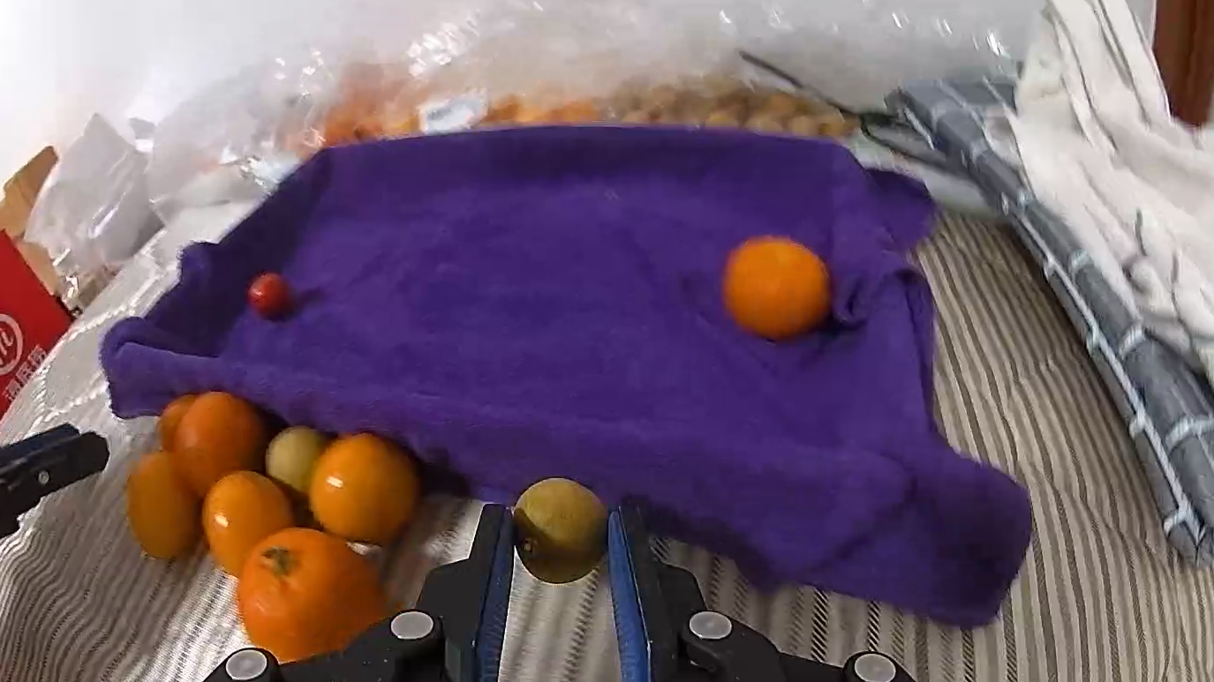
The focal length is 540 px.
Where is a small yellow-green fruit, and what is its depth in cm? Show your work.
Pixel: (561, 527)
Edges: (560, 478), (560, 583)
Span in the image = 583 - 478 = 105 px
True span ≈ 2.3 cm
Depth = focal length × true span / span in the image = 540 × 2.3 / 105 = 11.8 cm
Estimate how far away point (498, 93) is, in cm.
34.5
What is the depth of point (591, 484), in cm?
14.1
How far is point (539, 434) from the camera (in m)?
0.137
